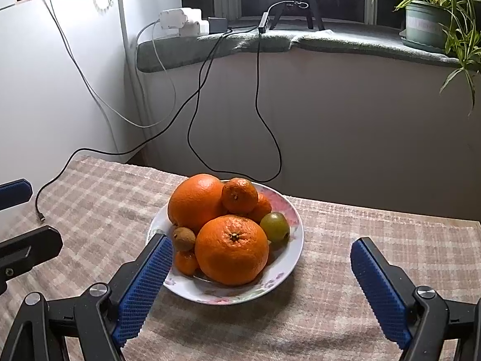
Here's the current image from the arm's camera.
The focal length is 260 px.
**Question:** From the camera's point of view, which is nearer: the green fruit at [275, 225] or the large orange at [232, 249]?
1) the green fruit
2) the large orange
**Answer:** 2)

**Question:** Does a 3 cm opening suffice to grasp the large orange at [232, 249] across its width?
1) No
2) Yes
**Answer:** 1)

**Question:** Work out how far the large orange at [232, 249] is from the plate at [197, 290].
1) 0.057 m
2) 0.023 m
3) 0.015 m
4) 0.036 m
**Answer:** 1)

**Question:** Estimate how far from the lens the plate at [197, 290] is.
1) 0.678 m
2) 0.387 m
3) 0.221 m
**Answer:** 3)

